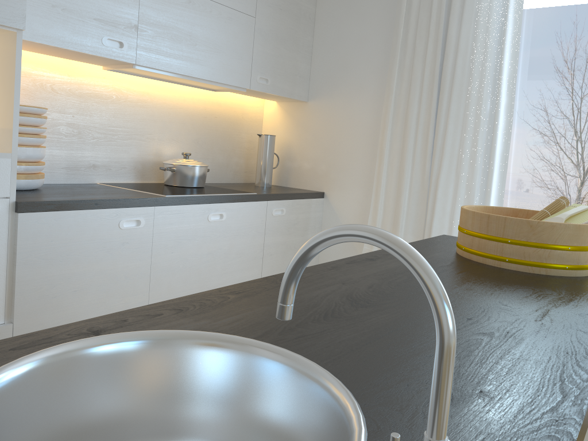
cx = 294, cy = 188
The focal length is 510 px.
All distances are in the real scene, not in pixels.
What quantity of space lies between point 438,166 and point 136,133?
1.71 metres

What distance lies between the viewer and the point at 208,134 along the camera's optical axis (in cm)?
331

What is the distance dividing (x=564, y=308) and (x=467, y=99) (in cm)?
195

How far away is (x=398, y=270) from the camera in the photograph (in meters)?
1.22

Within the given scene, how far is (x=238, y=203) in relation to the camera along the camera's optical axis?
274cm

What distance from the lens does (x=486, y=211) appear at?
1.65m

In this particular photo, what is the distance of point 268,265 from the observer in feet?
9.90

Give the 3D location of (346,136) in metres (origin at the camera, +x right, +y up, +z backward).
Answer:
(0.34, 0.34, -3.31)

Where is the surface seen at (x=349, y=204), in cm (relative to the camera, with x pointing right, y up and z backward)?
(36, -11, -331)

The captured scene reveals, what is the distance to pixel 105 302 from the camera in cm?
215

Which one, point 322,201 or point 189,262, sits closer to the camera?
point 189,262

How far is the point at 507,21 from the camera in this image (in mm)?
2647

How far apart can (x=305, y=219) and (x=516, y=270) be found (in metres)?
2.01

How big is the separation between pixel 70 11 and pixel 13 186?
78 centimetres

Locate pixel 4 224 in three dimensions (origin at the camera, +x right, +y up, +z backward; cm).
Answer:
(-102, -13, -180)

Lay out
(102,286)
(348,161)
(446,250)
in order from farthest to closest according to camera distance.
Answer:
(348,161) → (102,286) → (446,250)

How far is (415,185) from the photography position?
9.67 feet

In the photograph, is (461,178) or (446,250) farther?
(461,178)

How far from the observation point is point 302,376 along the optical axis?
629 mm

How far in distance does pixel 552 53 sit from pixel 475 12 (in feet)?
1.49

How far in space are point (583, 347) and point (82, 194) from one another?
1.94 meters

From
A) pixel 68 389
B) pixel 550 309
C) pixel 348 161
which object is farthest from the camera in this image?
pixel 348 161

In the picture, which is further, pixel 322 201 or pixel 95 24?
pixel 322 201
